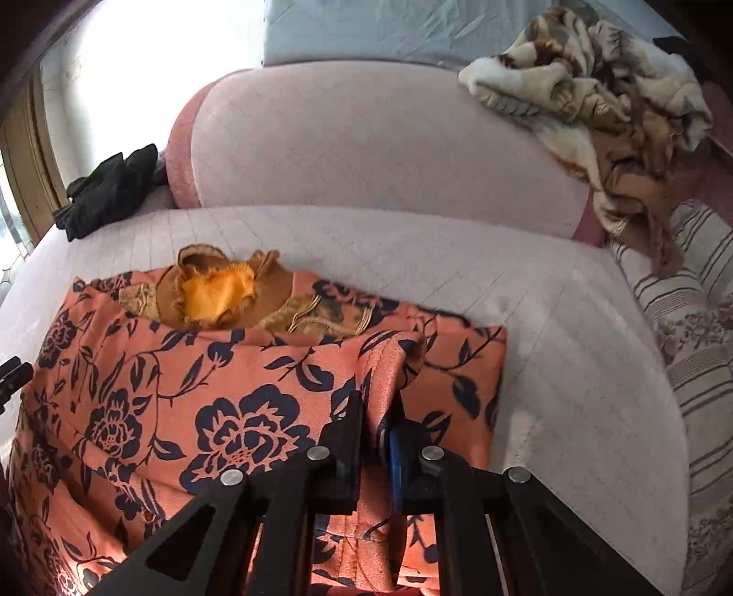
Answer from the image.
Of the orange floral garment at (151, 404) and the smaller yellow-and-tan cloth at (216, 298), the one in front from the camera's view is the orange floral garment.
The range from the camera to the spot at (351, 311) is 0.187 m.
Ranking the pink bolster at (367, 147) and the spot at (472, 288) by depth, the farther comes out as the pink bolster at (367, 147).
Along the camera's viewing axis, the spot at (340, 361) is 0.159 m out.
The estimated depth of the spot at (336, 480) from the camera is 0.069 m.
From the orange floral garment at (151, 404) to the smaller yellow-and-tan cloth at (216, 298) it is 0.095 m.
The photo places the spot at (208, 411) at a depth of 0.140 m.
